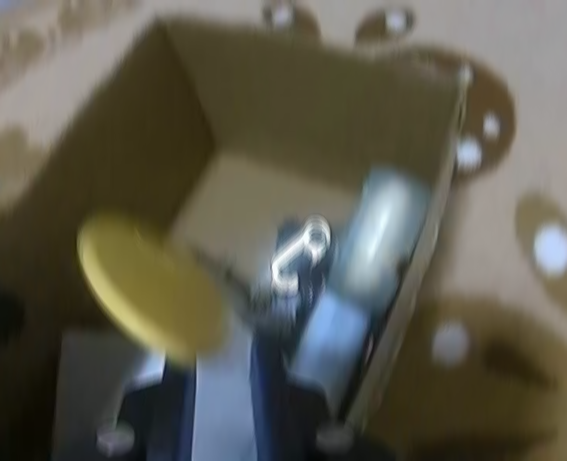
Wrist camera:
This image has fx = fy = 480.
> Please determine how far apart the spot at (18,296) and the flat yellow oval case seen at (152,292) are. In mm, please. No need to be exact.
approx 90 mm
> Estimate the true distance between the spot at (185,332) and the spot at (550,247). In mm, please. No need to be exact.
Estimated: 217 mm.
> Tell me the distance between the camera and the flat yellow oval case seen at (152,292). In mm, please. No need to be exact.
125 mm.
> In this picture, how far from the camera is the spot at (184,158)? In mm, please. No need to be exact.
263 mm from the camera.
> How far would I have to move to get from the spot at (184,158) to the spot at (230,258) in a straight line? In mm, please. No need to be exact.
Approximately 62 mm.
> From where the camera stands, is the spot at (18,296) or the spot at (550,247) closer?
The spot at (18,296) is closest.
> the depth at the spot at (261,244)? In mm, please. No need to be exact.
260 mm.
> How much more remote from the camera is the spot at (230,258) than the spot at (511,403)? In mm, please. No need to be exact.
It's 48 mm deeper.
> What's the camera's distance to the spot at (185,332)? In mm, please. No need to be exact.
The camera is 116 mm from the spot at (185,332).
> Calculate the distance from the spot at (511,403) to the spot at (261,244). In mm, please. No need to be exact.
Estimated: 157 mm.
